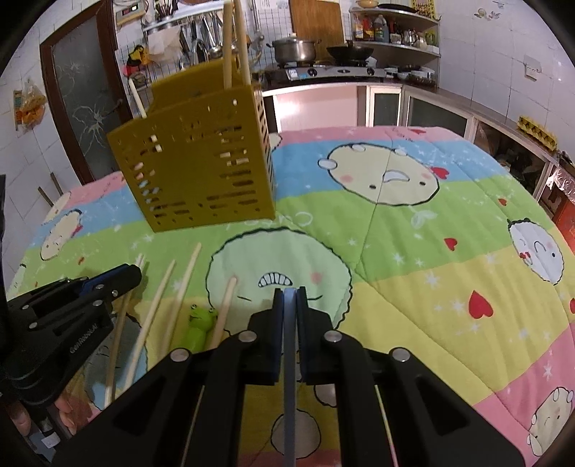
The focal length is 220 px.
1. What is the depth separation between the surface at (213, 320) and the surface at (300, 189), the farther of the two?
Roughly 10.0 centimeters
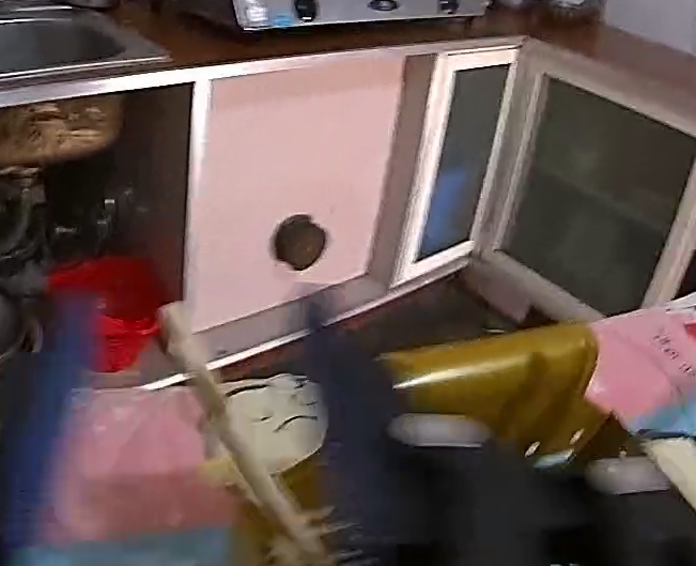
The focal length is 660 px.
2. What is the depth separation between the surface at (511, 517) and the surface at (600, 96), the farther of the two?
Roughly 132.3 centimeters
